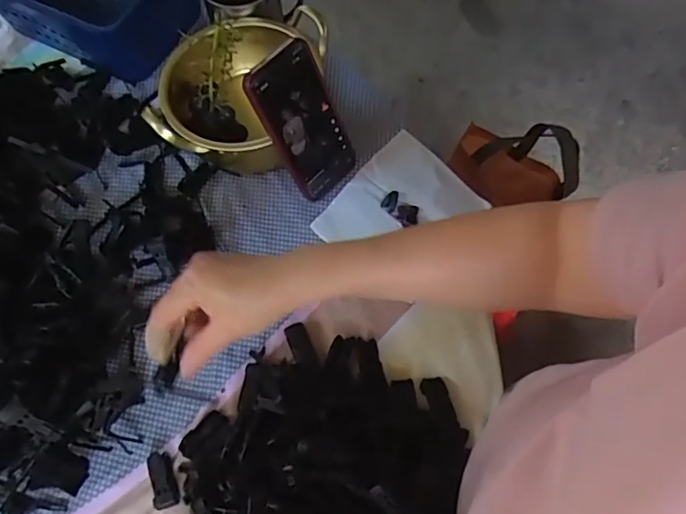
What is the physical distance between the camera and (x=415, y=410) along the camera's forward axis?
0.49 meters

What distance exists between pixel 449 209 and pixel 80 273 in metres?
0.39

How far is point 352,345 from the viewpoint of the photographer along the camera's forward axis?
20.20 inches

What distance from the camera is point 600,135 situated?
1588mm

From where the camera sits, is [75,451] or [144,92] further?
[144,92]

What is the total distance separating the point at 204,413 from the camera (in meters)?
0.51

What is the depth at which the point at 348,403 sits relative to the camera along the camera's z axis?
1.566ft

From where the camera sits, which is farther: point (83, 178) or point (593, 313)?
point (83, 178)

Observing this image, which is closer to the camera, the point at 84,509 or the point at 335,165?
the point at 84,509

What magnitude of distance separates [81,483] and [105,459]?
0.03 m

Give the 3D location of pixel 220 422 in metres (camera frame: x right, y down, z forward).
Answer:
(-0.114, 0.154, 0.491)

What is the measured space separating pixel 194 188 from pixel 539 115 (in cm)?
137.7

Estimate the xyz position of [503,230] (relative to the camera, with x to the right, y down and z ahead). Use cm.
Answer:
(11.4, -1.9, 37.4)

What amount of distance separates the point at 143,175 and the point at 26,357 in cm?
23.2

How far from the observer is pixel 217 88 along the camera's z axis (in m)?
0.61

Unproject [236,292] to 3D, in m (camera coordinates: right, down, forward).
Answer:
(-0.074, 0.025, 0.369)

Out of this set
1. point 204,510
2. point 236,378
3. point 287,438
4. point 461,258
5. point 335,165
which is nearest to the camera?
point 461,258

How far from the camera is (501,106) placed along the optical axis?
1647 millimetres

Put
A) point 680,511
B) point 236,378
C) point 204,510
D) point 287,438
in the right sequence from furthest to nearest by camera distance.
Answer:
1. point 236,378
2. point 287,438
3. point 204,510
4. point 680,511

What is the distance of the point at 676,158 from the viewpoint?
1579 millimetres

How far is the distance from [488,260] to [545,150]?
657 millimetres

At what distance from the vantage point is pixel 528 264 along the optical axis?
36.1cm

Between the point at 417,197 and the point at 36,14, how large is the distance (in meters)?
0.50
